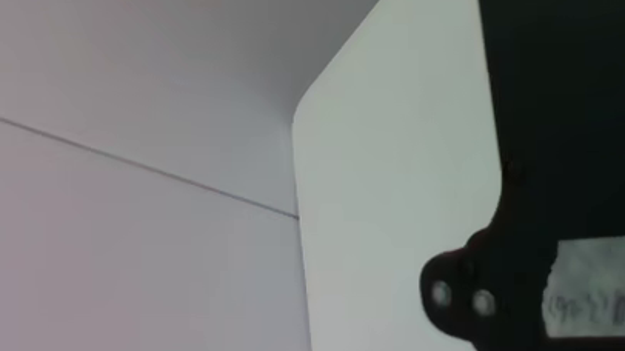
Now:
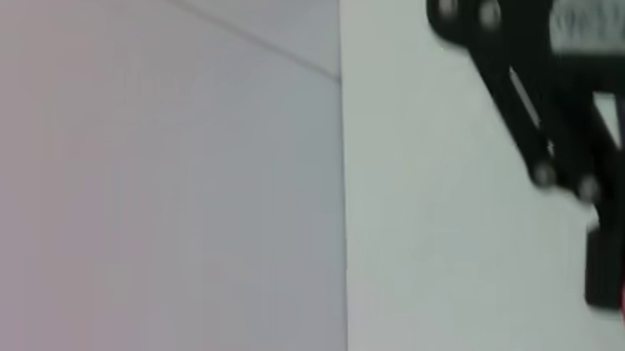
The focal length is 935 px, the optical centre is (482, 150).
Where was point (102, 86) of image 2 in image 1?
[53, 258]
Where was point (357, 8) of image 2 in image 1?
[310, 142]
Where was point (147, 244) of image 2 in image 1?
out of view
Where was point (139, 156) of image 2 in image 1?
[94, 325]
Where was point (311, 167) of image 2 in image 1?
[273, 311]
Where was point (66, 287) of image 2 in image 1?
out of view
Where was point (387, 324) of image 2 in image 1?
out of view
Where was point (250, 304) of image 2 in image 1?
out of view
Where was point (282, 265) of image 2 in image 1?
out of view
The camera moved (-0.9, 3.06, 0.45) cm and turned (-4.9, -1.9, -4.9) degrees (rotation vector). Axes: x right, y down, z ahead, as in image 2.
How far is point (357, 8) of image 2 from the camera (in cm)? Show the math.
In image 1: (310, 142)
Lens distortion: small
Without the rotation = (310, 142) rotated by (4.9, 1.9, 4.9) degrees = (346, 49)
Shift in y = 49 - 8 = 41 px
Pixels from centre = 49 - 150 = -101 px
Depth = (focal length * move down - pixels from centre * move ahead) / shift = (935 * 3.06 - (-101) * 0.45) / 41 = (2861.1 - (-45.45)) / 41 = 2906.55 / 41 = 70.9 cm
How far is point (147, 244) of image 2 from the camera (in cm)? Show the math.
In image 1: out of view, so can't triangulate
Depth: about 50.2 cm
